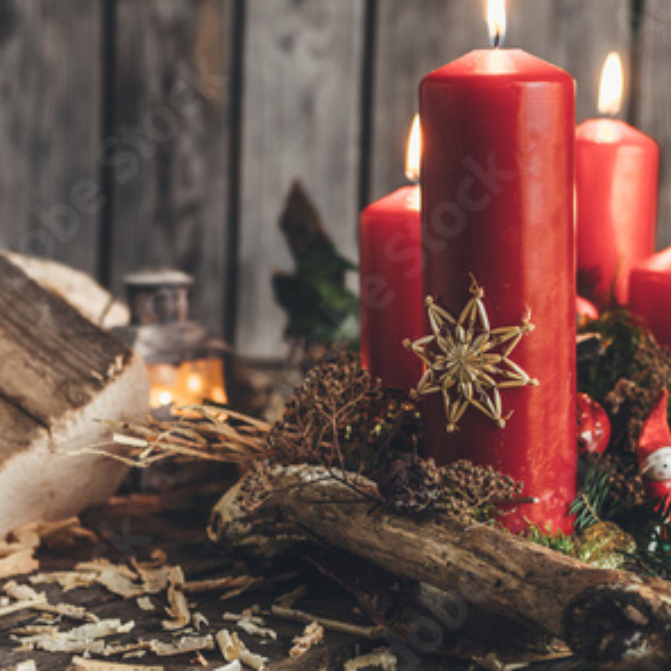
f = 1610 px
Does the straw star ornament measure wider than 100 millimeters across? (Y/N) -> N
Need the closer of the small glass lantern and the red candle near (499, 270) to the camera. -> red candle
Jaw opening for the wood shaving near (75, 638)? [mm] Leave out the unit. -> 10
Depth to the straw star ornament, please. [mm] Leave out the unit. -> 624
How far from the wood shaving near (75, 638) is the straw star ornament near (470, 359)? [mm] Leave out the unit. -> 188
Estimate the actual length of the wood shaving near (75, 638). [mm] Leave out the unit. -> 44
